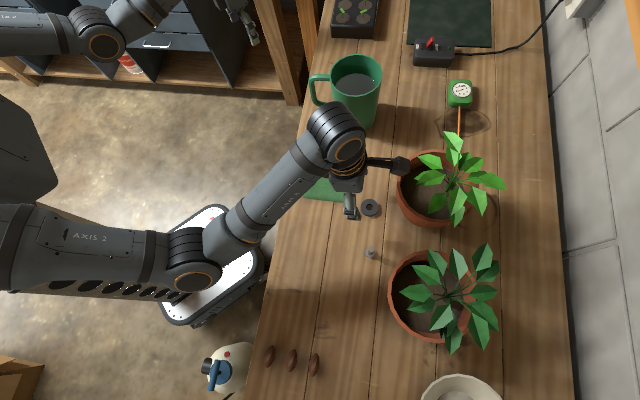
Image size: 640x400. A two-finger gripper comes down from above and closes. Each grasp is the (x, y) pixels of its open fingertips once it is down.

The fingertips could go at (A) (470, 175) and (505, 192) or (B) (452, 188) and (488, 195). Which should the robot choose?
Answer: A

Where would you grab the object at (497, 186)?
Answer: [[467, 183], [504, 191]]

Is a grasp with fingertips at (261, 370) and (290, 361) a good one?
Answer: No

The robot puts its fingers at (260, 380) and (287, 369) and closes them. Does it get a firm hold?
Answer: No

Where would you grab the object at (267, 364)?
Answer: [[260, 358], [281, 352]]

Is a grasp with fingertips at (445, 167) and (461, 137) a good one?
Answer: Yes

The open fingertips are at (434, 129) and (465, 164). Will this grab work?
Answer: Yes

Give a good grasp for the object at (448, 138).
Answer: [[434, 147], [463, 148]]

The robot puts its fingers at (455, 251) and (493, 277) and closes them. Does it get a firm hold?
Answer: No

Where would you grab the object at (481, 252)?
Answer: [[450, 265], [501, 247]]

